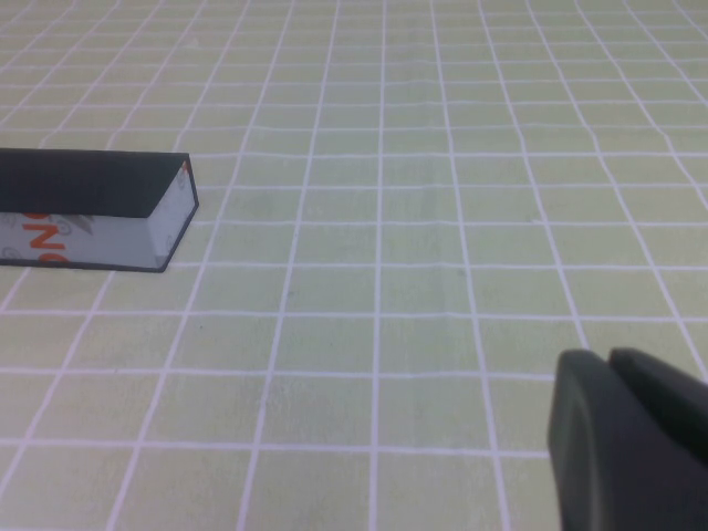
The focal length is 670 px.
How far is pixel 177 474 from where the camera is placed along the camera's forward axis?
0.284 meters

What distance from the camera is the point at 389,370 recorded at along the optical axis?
1.073 feet

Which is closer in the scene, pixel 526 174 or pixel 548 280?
pixel 548 280

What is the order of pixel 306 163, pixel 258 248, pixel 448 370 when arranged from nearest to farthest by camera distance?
pixel 448 370, pixel 258 248, pixel 306 163

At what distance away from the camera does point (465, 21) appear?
0.705 m

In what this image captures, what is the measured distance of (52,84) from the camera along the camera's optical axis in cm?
61.8

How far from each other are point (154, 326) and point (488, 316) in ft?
0.579

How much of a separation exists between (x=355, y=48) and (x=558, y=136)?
247mm

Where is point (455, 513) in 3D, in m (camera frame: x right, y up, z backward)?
(0.041, -0.092, -0.266)

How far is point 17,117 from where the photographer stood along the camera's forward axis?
0.566 metres

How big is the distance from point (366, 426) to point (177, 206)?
0.188 metres

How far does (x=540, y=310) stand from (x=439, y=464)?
0.114m

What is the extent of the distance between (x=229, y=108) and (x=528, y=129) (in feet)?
0.800

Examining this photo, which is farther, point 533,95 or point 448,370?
point 533,95

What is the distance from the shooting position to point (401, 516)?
266 mm

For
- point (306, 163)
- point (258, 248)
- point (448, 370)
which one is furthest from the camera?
point (306, 163)

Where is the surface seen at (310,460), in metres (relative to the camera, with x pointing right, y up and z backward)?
(-0.018, -0.077, -0.287)

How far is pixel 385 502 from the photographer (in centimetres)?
27.1

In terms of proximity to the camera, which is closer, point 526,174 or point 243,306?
point 243,306

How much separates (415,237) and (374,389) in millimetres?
127

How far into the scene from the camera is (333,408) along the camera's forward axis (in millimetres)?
309

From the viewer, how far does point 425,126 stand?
1.725 ft

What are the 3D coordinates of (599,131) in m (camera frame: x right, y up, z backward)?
(0.186, 0.112, -0.508)
